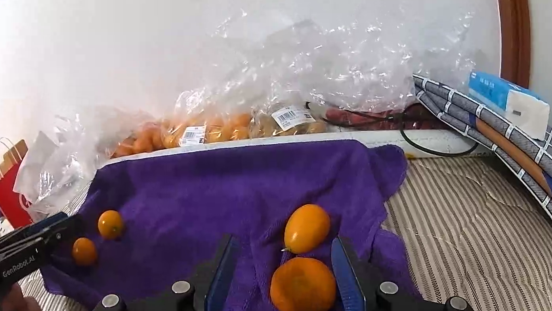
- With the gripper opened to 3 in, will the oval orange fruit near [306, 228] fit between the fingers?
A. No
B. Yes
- B
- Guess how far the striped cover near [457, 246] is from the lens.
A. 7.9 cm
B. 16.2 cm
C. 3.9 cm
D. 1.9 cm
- B
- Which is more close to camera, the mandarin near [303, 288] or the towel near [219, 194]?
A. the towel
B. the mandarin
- B
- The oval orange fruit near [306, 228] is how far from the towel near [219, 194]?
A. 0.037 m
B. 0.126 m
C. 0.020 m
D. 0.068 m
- B
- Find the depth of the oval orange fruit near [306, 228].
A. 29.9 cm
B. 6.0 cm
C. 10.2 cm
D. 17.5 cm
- D
